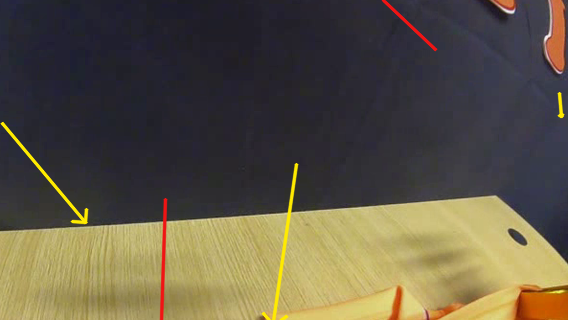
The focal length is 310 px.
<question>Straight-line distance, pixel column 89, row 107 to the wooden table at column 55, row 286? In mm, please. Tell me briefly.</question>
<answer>approx 162 mm</answer>
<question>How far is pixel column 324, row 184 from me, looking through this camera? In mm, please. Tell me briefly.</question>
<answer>Its depth is about 325 mm.</answer>
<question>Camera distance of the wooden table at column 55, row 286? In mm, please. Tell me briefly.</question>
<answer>Depth: 166 mm.</answer>
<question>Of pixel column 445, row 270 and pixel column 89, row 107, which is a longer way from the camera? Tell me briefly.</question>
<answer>pixel column 445, row 270</answer>
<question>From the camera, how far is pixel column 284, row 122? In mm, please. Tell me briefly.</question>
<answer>About 268 mm from the camera.</answer>
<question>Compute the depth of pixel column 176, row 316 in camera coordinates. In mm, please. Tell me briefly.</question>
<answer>Approximately 179 mm.</answer>
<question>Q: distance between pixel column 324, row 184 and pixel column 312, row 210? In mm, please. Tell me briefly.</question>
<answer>~39 mm</answer>
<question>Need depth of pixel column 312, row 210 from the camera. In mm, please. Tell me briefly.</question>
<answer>340 mm or so.</answer>
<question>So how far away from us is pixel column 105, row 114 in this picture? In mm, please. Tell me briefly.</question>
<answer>200 mm, roughly.</answer>
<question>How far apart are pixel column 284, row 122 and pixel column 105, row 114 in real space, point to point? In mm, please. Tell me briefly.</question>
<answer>About 147 mm apart.</answer>
